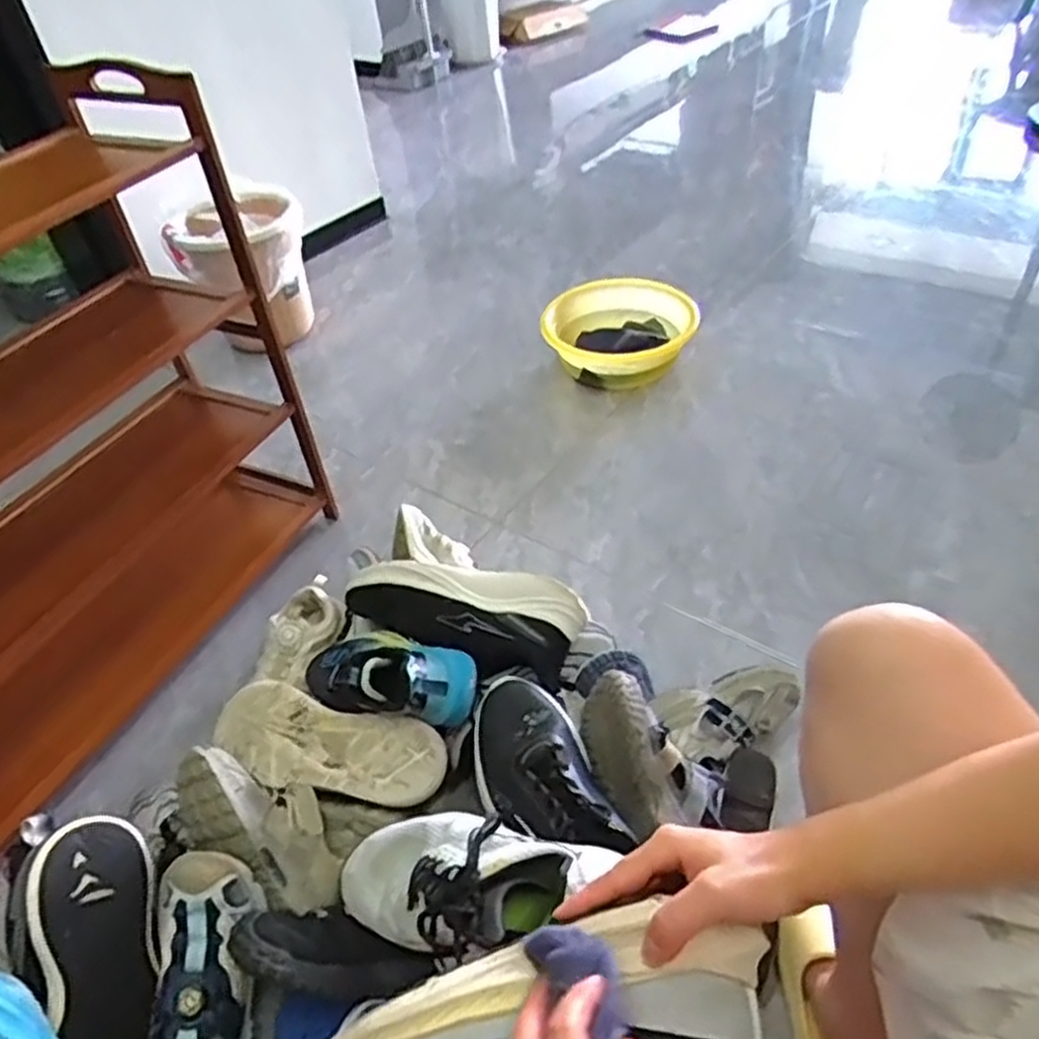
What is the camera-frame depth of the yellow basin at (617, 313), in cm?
154.6
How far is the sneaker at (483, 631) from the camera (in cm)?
90.7
